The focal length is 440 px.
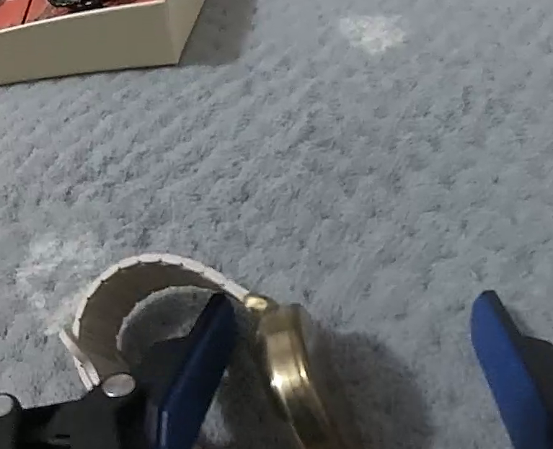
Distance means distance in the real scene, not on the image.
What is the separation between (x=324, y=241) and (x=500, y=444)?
0.081 meters

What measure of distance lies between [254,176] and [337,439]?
3.86 inches

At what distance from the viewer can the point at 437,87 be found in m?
0.176

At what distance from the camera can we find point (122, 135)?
0.177m

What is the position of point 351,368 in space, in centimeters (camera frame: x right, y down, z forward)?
(1.9, 4.0, 11.6)

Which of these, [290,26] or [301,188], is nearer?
[301,188]

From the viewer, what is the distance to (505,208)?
138mm

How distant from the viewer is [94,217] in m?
0.154

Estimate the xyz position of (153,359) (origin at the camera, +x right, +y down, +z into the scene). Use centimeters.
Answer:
(-2.6, 2.8, 8.6)

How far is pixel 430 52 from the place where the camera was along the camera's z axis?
191 mm

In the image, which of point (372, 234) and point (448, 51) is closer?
point (372, 234)

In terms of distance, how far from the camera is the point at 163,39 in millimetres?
187

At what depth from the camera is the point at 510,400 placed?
0.078 metres

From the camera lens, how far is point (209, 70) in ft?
0.647

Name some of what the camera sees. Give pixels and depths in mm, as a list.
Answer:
- gold-cased watch (295, 381): 84 mm
- pale strap (148, 276): 119 mm
- cream jewelry tray (11, 71): 202 mm

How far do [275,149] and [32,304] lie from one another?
10.6cm

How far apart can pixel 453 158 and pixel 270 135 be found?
70 mm

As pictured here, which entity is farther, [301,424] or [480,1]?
[480,1]
